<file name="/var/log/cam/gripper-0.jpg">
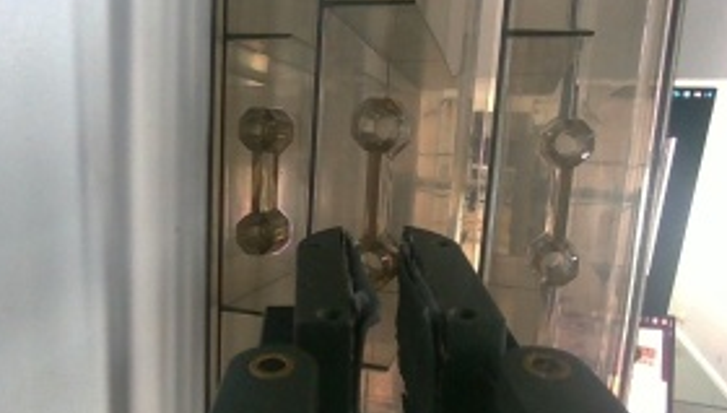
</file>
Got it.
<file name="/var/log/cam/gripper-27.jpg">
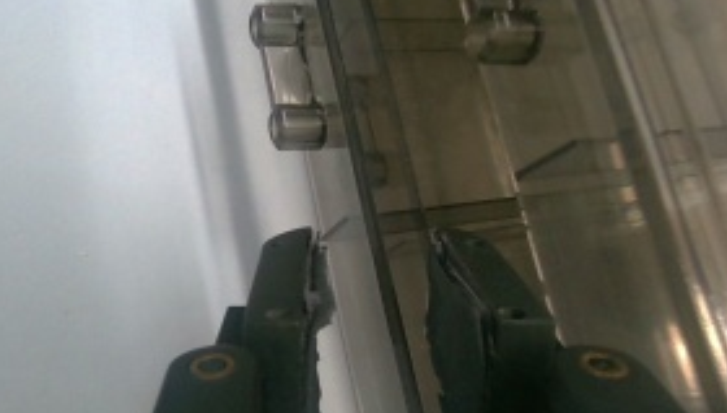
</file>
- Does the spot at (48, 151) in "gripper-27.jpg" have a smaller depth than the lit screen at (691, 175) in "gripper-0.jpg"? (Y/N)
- Y
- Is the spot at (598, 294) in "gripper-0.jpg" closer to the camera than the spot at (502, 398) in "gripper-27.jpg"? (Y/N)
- N
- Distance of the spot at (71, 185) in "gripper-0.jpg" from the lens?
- 4.0 inches
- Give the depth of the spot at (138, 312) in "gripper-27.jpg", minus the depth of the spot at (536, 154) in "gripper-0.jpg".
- 1.6 inches
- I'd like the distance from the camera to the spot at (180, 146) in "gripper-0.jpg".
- 5.3 inches
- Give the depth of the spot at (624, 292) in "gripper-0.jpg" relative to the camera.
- 4.2 inches
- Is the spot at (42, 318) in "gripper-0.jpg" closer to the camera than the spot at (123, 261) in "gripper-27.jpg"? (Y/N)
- Y
